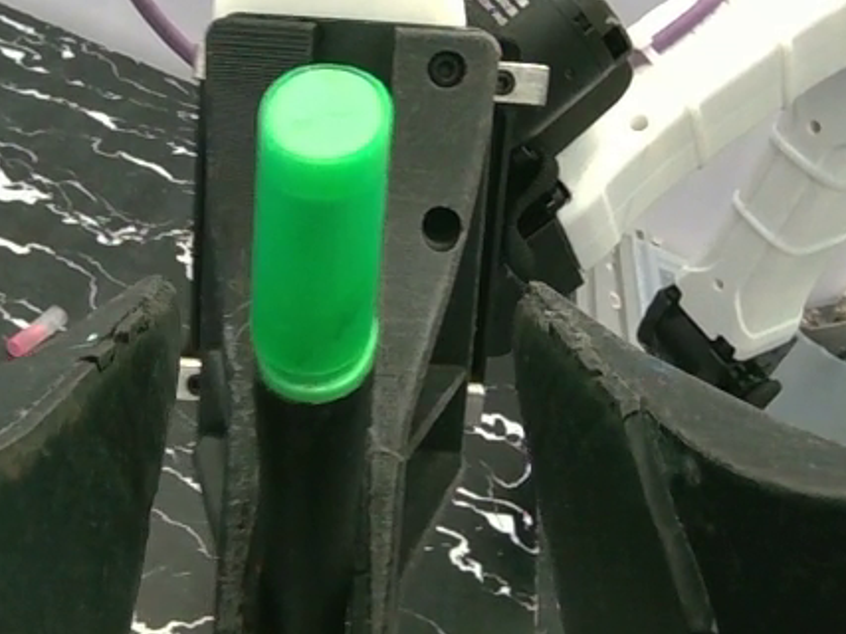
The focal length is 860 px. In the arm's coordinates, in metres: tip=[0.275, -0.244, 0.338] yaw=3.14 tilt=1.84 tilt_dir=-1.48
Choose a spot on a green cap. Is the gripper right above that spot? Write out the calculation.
Green cap: at (327, 111)
Spot straight below the gripper: below the picture
Error right in the picture ≈ -0.019 m
Error up in the picture ≈ -0.032 m, after correcting for the viewing angle (in raw pixels, the point is above the landing spot)
Picture right, in the arm's axes = (cos(yaw), sin(yaw)) = (cos(3.14), sin(3.14)) = (-1.000, 0.002)
Picture up, in the arm's axes = (-sin(yaw), cos(yaw)) = (-0.002, -1.000)
Move = error right * picture right + error up * picture up = -0.019 * (-1.000, 0.002) + (-0.032) * (-0.002, -1.000) = (0.019, 0.032) m
New position = tip + move = (0.275, -0.244) + (0.019, 0.032) = (0.294, -0.212) m
Length of the move = sqrt(0.019^2 + 0.032^2) = 0.037 m
Lined up (within 0.02 m)? 0.037 >= 0.02, so no
